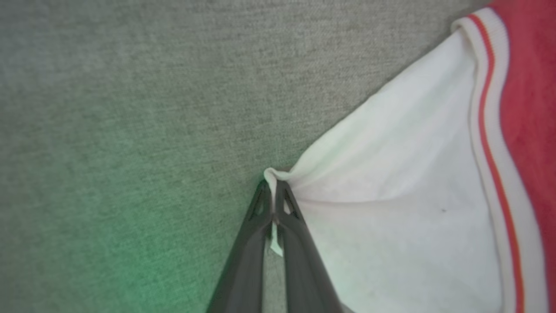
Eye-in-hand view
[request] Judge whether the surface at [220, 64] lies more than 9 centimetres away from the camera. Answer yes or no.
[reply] no
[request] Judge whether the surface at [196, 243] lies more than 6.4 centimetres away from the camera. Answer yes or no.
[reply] yes
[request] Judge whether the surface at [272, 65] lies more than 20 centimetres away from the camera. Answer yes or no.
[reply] no
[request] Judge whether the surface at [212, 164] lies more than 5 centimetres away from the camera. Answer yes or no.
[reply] yes
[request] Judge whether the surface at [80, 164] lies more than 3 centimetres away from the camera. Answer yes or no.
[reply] yes
